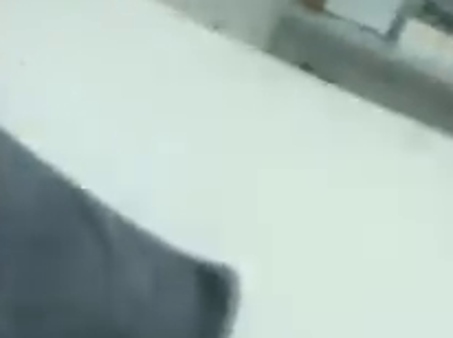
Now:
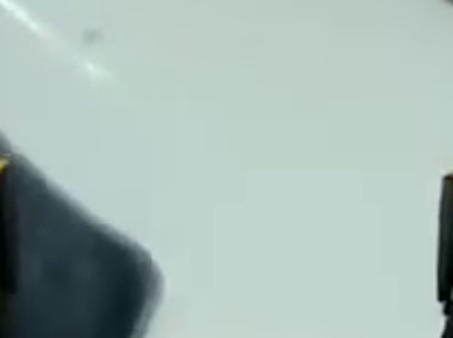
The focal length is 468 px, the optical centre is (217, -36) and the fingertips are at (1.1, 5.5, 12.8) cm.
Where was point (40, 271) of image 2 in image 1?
[145, 287]
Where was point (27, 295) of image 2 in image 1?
[130, 306]
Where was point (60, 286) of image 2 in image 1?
[161, 293]
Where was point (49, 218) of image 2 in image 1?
[142, 250]
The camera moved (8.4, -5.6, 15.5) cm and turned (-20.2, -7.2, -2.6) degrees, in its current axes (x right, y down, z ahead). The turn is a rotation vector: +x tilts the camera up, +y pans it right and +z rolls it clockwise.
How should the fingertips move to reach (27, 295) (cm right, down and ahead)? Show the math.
Match in image 1: (130, 306)
Lens distortion: too large to triangulate
Estimated depth ≈ 19.9 cm
Right of the camera ≈ -10.8 cm
Down from the camera ≈ 18.7 cm
From the fingertips = (right, down, depth) - fingertips = (-10.8, 18.7, 19.9) - (1.1, 5.5, 12.8) = (-11.9, 13.2, 7.1) cm
Is that point where the fingertips would close? no
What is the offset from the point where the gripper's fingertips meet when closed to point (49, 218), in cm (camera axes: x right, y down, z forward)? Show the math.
Match in image 1: (142, 250)
Lens distortion: large, but it mostly cancels out here
With the camera's turn undone = (142, 250) rotated by (20.2, 7.2, 2.6) degrees = (200, 53)
Parallax in y = 53 - 218 = -165 px
Pixels from centre = 53 - (-36) = 89 px
Depth = (focal length · move down - pixels from centre · move ahead) / parallax = (468 · (-5.6) - 89 · 15.5) / (-165) = (-2620.8 - 1379.5) / (-165) = -4000.3 / (-165) = 24.2 cm
Right of the camera ≈ -10.3 cm
Down from the camera ≈ 15.5 cm
From the fingertips = (right, down, depth) - fingertips = (-10.3, 15.5, 24.2) - (1.1, 5.5, 12.8) = (-11.4, 10.0, 11.4) cm
Is that point where the fingertips would close? no
